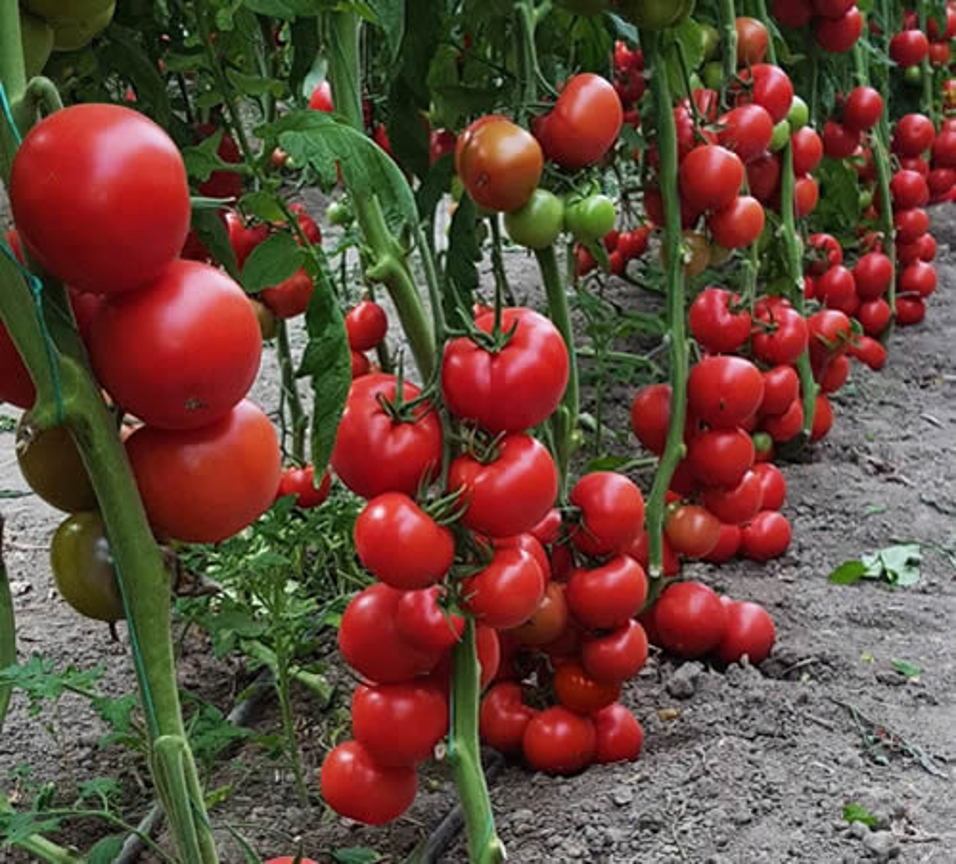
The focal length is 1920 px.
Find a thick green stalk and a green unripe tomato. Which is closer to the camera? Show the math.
Thick green stalk: at (675, 297), depth ≈ 190.0 cm
Green unripe tomato: at (537, 221), depth ≈ 157.9 cm
Depths: 157.9 < 190.0
Closer: green unripe tomato
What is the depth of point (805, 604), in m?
2.111
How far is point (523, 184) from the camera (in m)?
1.550
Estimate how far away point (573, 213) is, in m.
1.601
